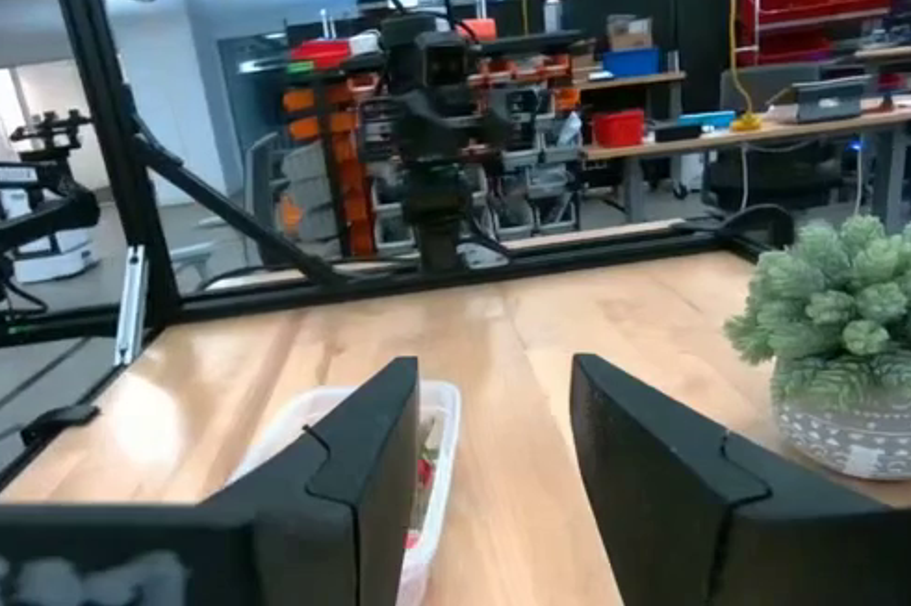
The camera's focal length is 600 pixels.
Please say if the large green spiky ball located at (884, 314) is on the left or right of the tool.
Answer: right
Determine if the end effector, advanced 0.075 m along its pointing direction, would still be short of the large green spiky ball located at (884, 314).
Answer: yes
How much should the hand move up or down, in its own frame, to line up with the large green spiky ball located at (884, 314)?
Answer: down: 0.066 m
